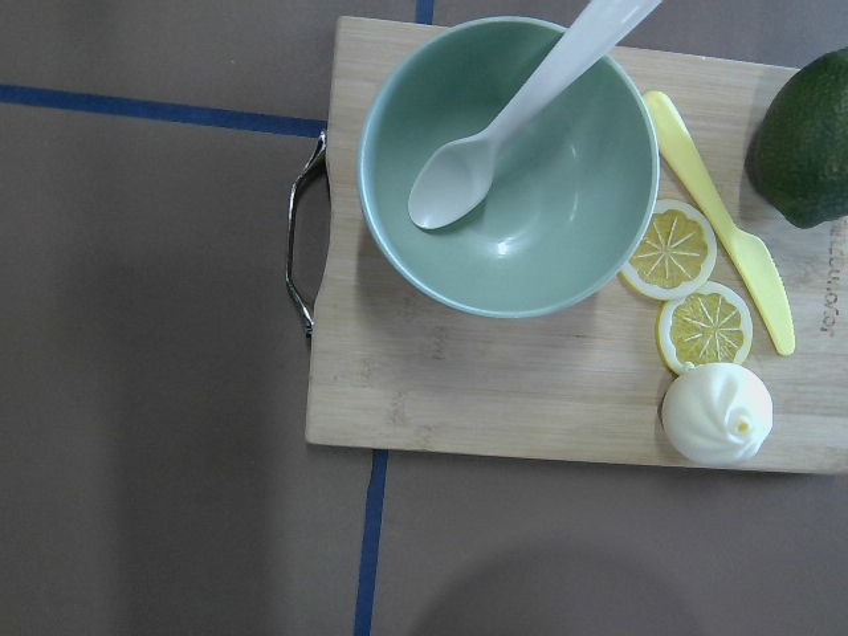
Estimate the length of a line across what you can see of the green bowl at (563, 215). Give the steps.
Real size: about 13.7 cm
Edge pixels: (381, 87), (632, 250)
Apparent size = sqrt((632 - 381)^2 + (250 - 87)^2) = 299 px
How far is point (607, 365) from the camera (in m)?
0.360
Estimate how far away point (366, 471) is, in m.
0.356
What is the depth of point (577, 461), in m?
0.365
